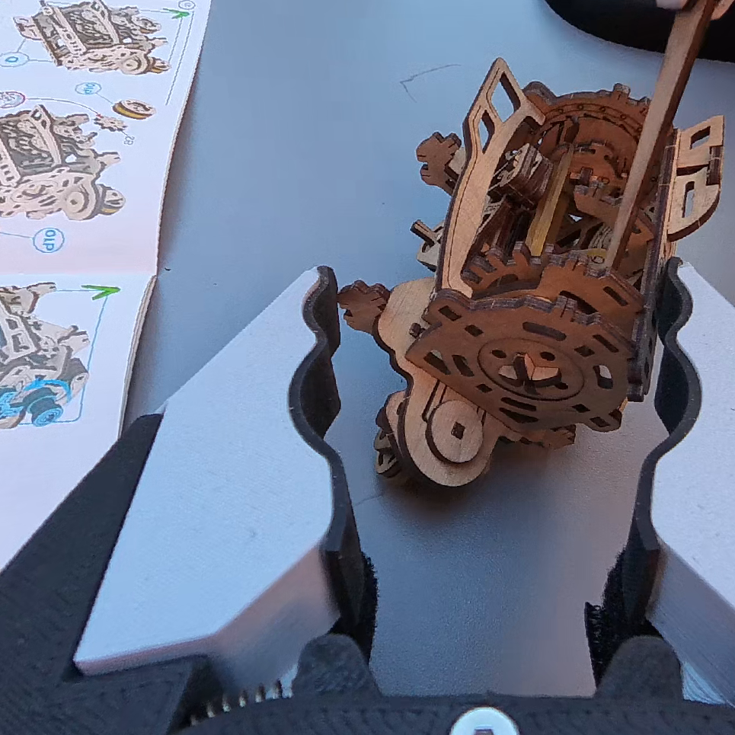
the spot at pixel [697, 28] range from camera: 0.095 m.
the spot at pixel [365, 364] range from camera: 0.189 m.
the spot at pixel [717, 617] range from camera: 0.060 m.
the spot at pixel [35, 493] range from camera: 0.170 m.
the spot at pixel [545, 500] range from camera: 0.167 m.
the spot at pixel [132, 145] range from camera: 0.223 m.
